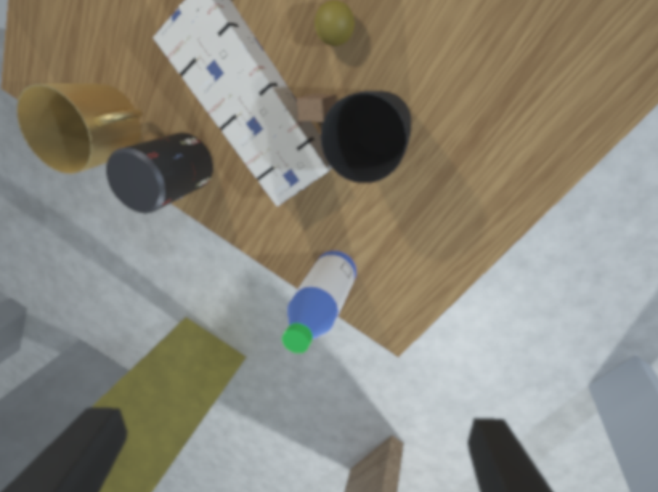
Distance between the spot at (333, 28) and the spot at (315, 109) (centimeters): 7.5
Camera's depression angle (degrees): 61
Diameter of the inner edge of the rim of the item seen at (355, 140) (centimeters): 7.7
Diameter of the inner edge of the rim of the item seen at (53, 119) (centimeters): 9.6
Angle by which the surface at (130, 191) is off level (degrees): 0
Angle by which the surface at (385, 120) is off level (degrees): 0
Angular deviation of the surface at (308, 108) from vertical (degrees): 89
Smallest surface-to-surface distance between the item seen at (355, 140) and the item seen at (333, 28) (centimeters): 5.2
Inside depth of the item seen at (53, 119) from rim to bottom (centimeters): 8.6
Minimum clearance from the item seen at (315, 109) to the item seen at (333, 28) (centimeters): 4.7
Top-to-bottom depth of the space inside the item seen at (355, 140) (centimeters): 10.2
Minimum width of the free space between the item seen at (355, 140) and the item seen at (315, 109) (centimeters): 1.6
